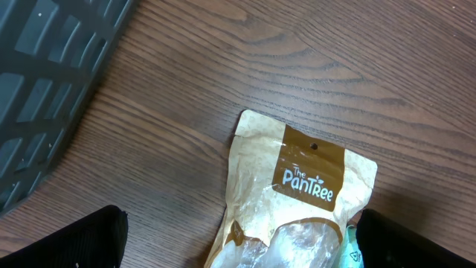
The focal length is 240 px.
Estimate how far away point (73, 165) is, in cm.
22.4
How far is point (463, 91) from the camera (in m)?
0.26
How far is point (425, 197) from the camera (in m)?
0.26
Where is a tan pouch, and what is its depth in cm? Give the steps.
Position in the image: (300, 183)
Edge pixels: (226, 188), (350, 217)
Apparent span = √((350 - 226)² + (217 - 188)²) = 127 px
Actual span ≈ 12.3 cm
Depth = focal length · actual span / apparent span = 240 · 12.3 / 127 = 23.2 cm
